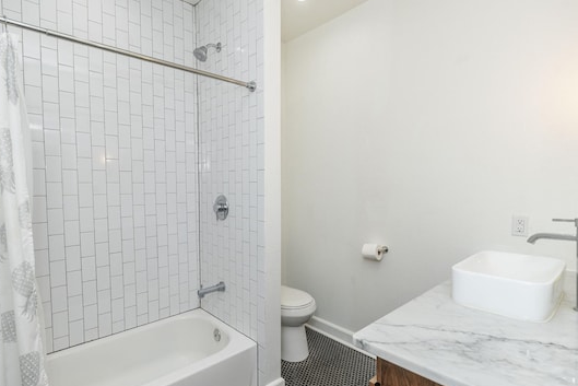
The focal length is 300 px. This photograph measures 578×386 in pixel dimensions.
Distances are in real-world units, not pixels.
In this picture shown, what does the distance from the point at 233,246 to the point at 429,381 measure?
4.45ft

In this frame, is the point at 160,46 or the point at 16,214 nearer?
the point at 16,214

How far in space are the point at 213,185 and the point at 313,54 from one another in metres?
1.43

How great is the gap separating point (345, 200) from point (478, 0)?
1419 millimetres

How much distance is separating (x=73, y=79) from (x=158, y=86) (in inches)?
18.7

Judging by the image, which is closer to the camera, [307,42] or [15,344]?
[15,344]

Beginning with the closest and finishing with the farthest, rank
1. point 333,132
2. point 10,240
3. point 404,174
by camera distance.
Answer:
point 10,240, point 404,174, point 333,132

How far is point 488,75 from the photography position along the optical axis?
65.8 inches

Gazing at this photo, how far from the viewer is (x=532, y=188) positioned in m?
1.54

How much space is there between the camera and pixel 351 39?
229 centimetres

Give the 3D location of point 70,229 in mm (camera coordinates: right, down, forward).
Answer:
(-1235, 205, 1663)

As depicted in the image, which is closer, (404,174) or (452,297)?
(452,297)

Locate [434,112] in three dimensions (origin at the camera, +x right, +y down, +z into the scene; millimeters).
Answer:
(885, -492, 1878)

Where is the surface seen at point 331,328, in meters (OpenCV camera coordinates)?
(0.35, 1.12, 2.47)

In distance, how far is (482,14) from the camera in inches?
66.5

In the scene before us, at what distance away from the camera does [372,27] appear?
217 centimetres

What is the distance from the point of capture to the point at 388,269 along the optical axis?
2.11m

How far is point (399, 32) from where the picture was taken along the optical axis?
203 centimetres

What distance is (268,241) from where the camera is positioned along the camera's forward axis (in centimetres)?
169

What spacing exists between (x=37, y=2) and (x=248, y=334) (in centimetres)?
216

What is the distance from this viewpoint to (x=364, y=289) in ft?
7.39

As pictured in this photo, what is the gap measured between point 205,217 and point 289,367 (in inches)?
47.0

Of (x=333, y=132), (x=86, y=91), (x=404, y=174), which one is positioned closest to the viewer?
(x=86, y=91)
